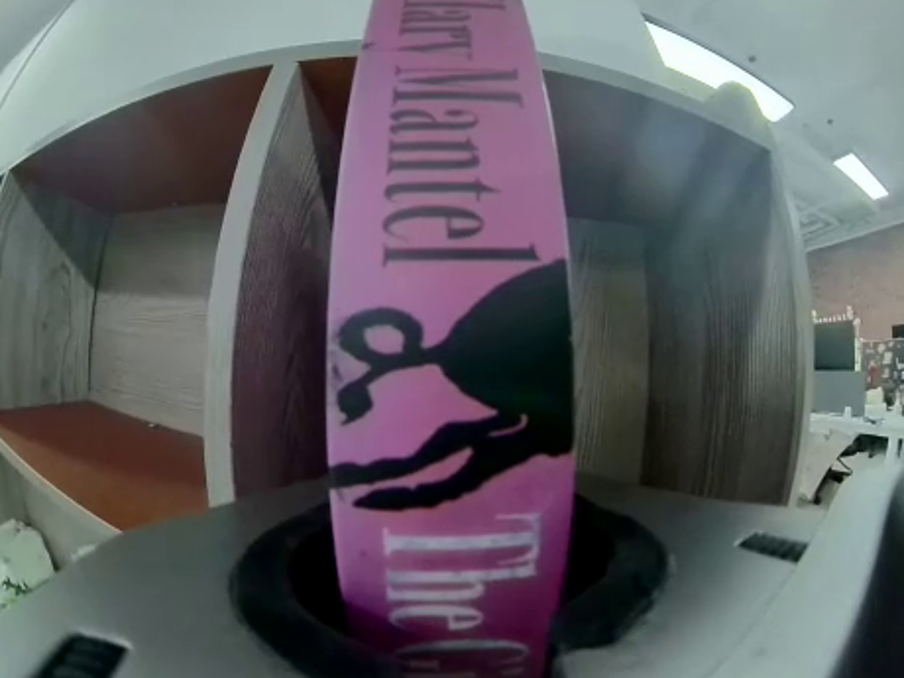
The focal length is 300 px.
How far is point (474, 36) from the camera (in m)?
0.068
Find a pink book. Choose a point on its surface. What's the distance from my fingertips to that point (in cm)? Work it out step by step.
Where the fingertips would meet: pixel (472, 446), depth ~ 11.0 cm
Pink book: pixel (452, 301), depth ~ 5.9 cm
Forward = object depth - fingertip depth = 5.9 - 11.0 = -5.1 cm
Right of the fingertips ~ -0.8 cm
Down from the fingertips ~ -5.5 cm
Distance = sqrt(forward**2 + right**2 + down**2) = sqrt((-5.1)**2 + (-0.8)**2 + (-5.5)**2) = 7.5 cm
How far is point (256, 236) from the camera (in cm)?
9.0
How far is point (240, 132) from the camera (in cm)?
13.3
